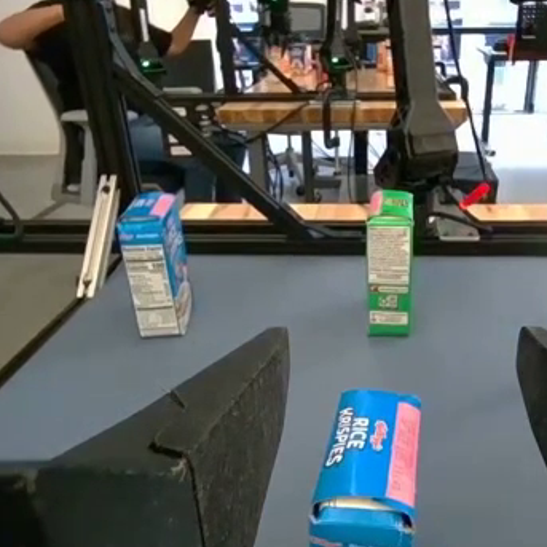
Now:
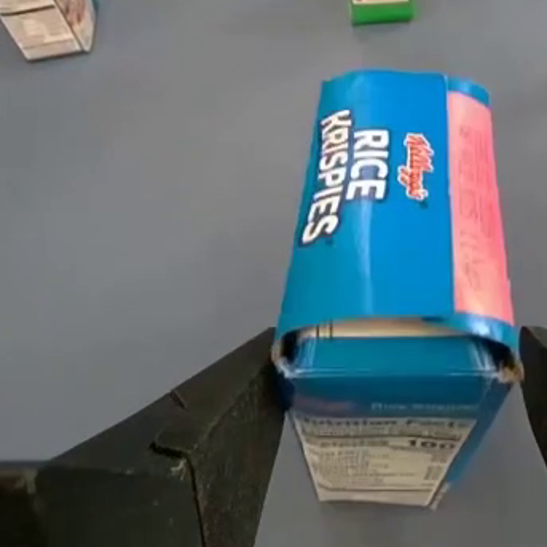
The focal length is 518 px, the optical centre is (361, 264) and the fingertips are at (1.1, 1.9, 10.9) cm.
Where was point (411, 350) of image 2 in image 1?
[368, 515]
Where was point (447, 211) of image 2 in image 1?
[389, 456]
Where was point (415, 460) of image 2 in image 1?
out of view
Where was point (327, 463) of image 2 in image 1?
out of view
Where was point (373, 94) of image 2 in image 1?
[364, 401]
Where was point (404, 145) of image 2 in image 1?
[375, 426]
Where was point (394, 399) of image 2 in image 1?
[360, 542]
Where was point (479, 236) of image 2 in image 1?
[403, 468]
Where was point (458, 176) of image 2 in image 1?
[397, 441]
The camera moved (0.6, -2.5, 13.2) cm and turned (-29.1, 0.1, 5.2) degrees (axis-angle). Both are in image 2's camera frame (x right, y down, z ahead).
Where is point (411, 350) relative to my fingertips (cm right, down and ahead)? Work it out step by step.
Match in image 1: (368, 515)
Lens distortion: small
Without the rotation = (368, 515) rotated by (29.1, -0.1, -5.2) degrees = (376, 234)
Shift in y = 234 - 350 = -116 px
Pixels from centre = 234 - 264 = -30 px
Depth = (focal length * move down - pixels from centre * move ahead) / shift = (518 * (-2.5) - (-30) * 13.2) / (-116) = (-1295 - (-396)) / (-116) = -899 / (-116) = 7.8 cm
Right of the camera = (x - centre x) * depth / focal length = (411 - 361) * 7.8 / 518 = 0.8 cm
Down from the camera = (y - centre y) * depth / focal length = (350 - 264) * 7.8 / 518 = 1.3 cm
From the fingertips = (right, down, depth) - fingertips = (0.8, 1.3, 7.8) - (1.1, 1.9, 10.9) = (-0.3, -0.6, -3.1) cm
Would closing now pinch that exact spot? maybe
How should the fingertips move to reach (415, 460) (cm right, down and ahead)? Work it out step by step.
Match in image 1: out of view, so can't triangulate
Depth ~ 12.2 cm
Right of the camera = (x - centre x) * depth / focal length = (415 - 361) * 12.2 / 518 = 1.3 cm
Down from the camera = (y - centre y) * depth / focal length = (460 - 264) * 12.2 / 518 = 4.6 cm
From the fingertips = (right, down, depth) - fingertips = (1.3, 4.6, 12.2) - (1.1, 1.9, 10.9) = (0.2, 2.7, 1.3) cm
Would closing now pinch that exact spot? no
